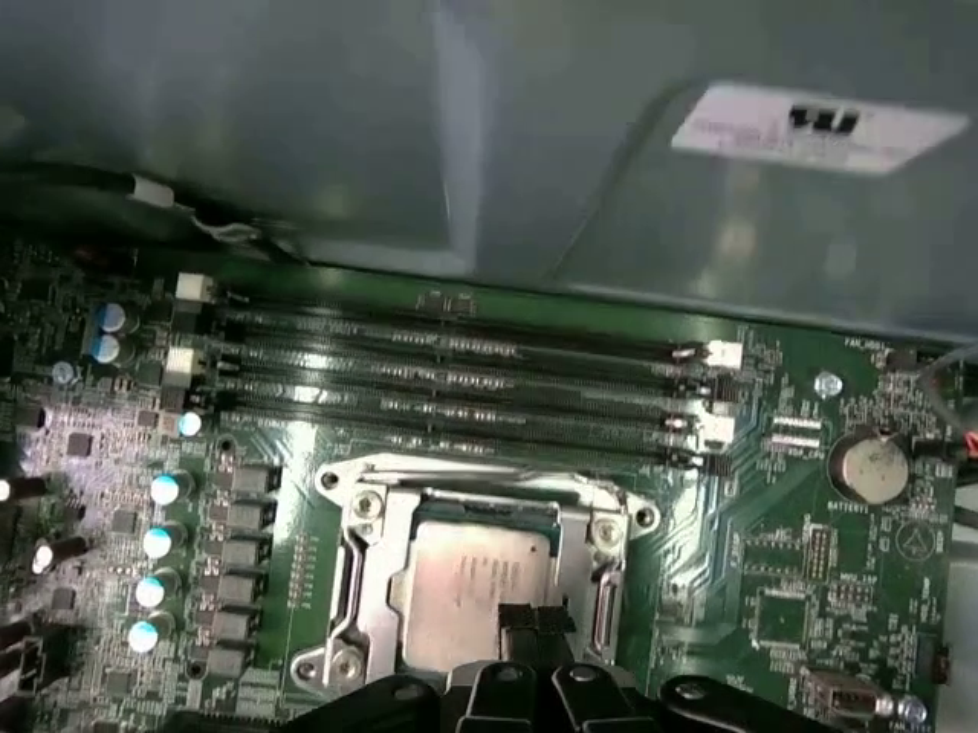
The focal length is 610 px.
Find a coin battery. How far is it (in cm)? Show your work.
Location: (867, 469)
Edges: (830, 470), (909, 470)
Span in the image = 909 - 830 = 79 px
True span ≈ 2.3 cm
Distance = focal length * true span / span in the image = 610 * 2.3 / 79 = 17.8 cm
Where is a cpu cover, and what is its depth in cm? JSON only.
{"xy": [361, 568], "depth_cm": 17.3}
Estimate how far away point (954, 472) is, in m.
0.185
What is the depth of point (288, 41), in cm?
7.4
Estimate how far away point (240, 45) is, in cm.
7.6
